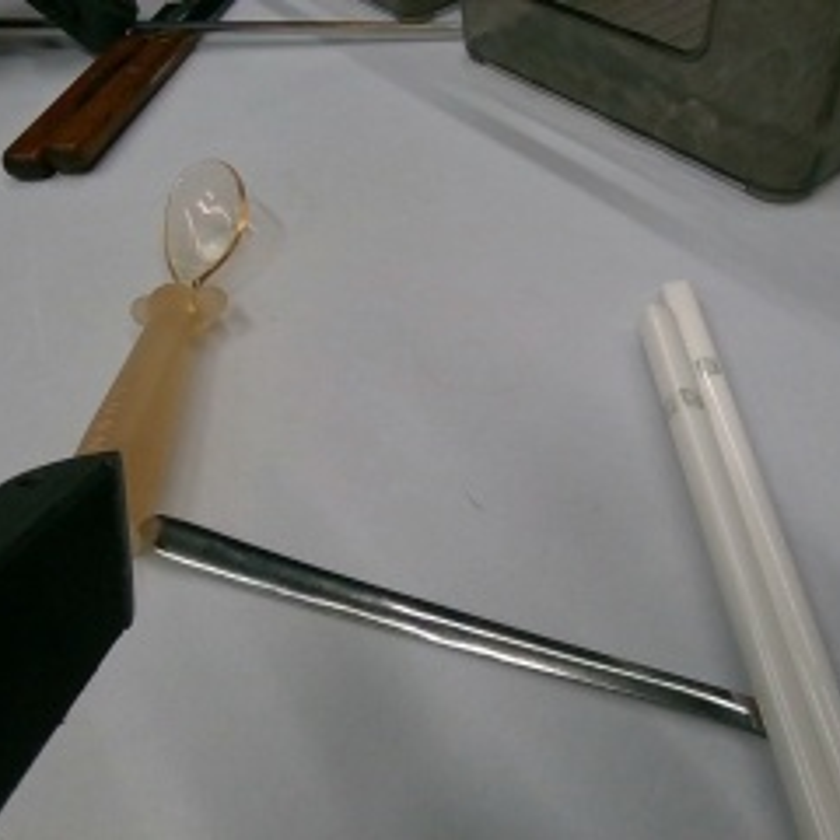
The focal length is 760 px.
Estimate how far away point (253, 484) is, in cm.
17.3
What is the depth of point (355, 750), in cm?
13.2
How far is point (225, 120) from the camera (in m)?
0.29
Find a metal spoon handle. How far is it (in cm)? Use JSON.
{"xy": [201, 551], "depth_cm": 16.2}
